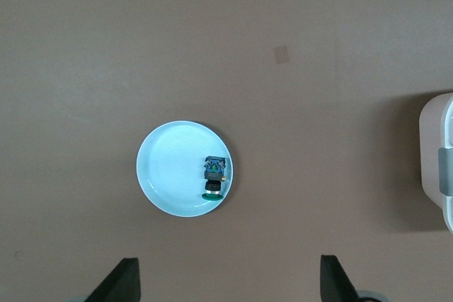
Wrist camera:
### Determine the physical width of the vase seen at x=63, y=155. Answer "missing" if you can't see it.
missing

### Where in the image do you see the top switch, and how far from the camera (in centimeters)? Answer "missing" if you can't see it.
missing

